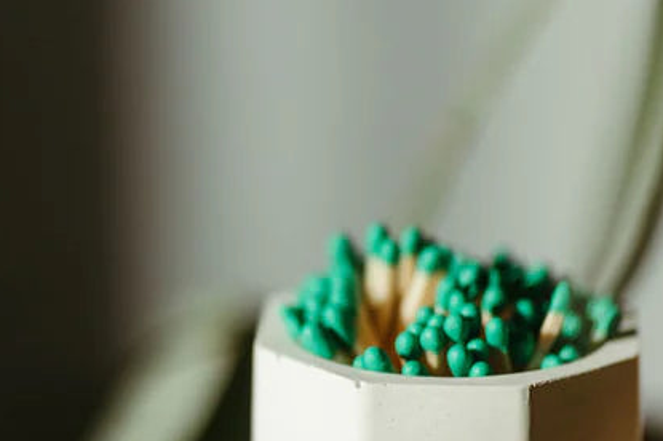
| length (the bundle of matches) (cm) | 6.1 |
